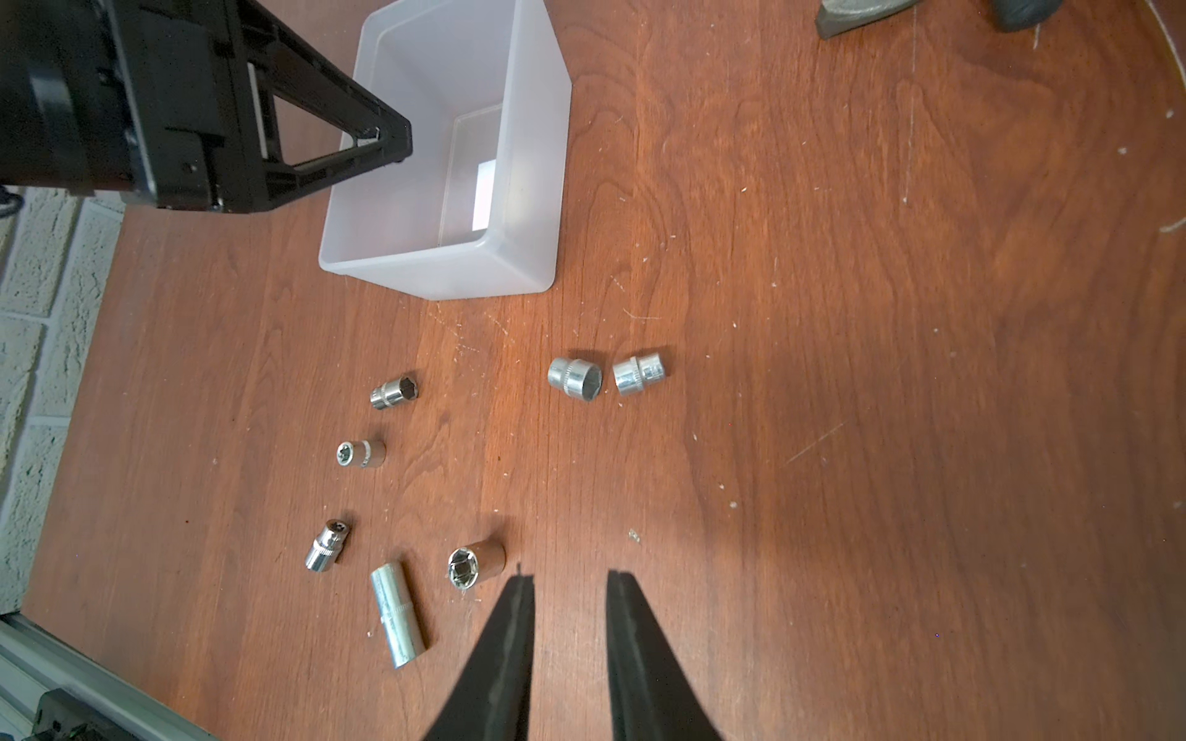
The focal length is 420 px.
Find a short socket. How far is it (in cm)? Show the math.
Location: (574, 376)
Opposite edges: (548, 369), (600, 386)
Apparent size = √((600 − 548)² + (386 − 369)²) = 55 px
Physical size ≈ 2.8 cm
Distance = focal length × physical size / apparent size = 420 × 2.8 / 55 = 21.4 cm
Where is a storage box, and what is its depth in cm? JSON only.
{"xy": [442, 225], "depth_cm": 28.1}
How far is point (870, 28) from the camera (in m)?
0.19
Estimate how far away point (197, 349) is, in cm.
40.2
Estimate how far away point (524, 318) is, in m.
0.24
